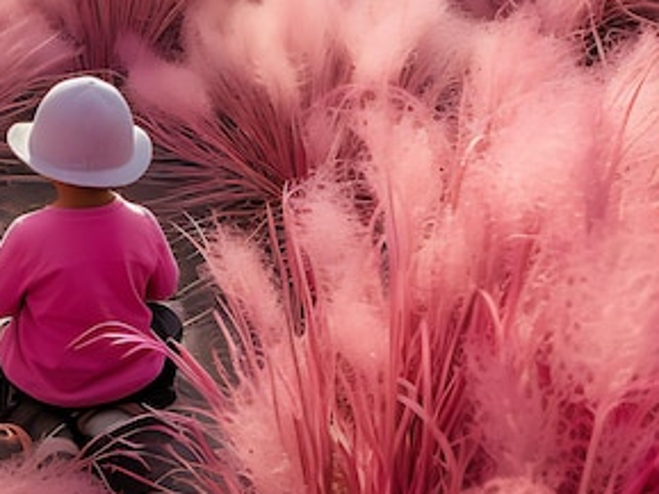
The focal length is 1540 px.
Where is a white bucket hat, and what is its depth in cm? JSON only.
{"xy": [83, 137], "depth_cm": 261.6}
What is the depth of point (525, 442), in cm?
166.1
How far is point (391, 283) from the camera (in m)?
2.028
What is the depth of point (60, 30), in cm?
354.1
